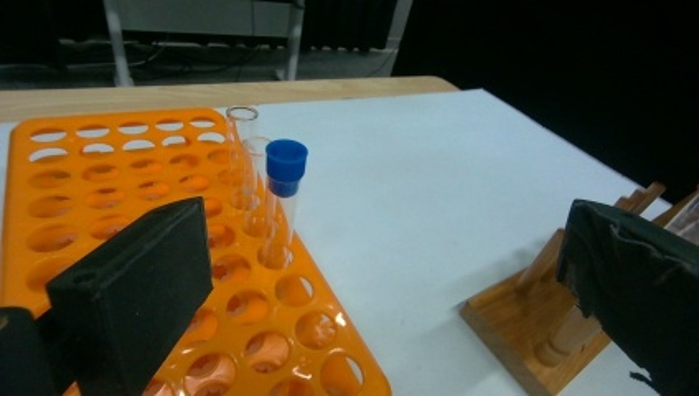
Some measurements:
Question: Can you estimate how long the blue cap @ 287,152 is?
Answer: 2.3 centimetres.

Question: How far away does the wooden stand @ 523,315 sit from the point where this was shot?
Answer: 23.2 centimetres.

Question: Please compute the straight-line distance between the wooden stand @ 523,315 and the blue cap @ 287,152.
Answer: 19.1 centimetres.

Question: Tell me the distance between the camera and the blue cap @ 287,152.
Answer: 13.9 centimetres.

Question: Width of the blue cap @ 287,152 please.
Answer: 1.4 centimetres.

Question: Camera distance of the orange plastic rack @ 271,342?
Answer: 15.2 centimetres.

